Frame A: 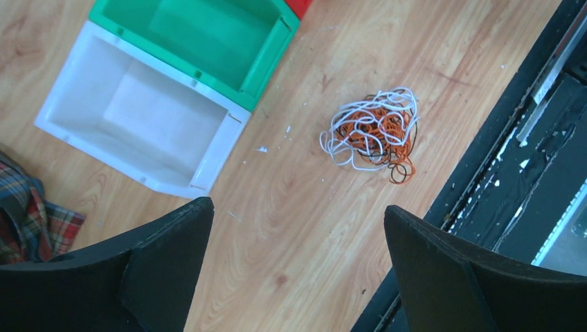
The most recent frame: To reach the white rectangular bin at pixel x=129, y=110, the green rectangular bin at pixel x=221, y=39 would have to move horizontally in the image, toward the left.
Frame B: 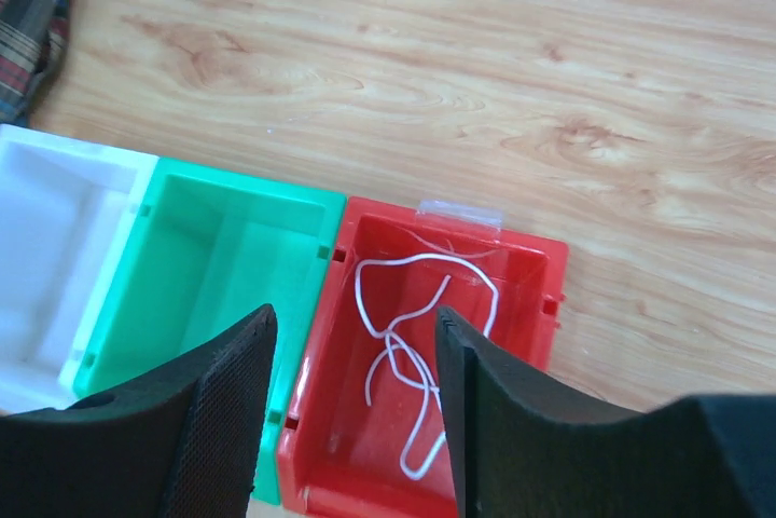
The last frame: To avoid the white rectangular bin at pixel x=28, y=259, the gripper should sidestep right.
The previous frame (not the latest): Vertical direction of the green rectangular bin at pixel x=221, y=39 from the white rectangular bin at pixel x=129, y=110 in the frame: up
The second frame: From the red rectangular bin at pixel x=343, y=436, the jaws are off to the right as seen in the photo.
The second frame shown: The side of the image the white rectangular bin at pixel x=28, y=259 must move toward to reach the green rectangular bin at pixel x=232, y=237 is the right.
